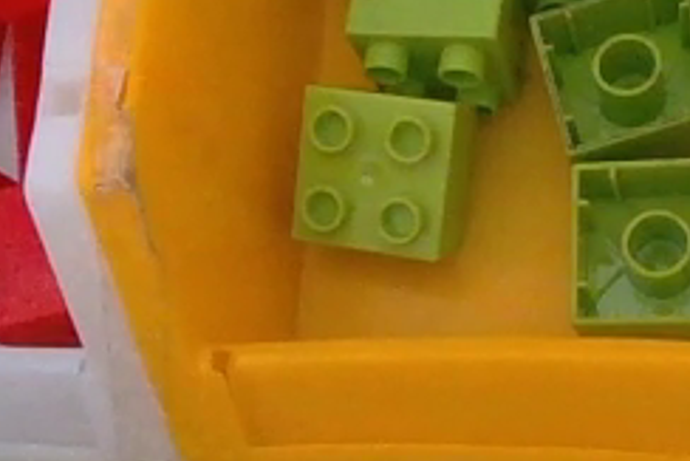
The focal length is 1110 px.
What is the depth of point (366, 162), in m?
0.221
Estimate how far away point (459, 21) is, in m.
0.217
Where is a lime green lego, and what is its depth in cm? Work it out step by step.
Pixel: (386, 159)
Opposite edges: (374, 250), (393, 96)
Size in the image = √((393 − 374)² + (250 − 96)²) = 155 px
Real size ≈ 3.1 cm
Depth = focal length × real size ÷ size in the image = 1110 × 3.1 ÷ 155 = 22.2 cm
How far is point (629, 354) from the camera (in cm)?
17.9
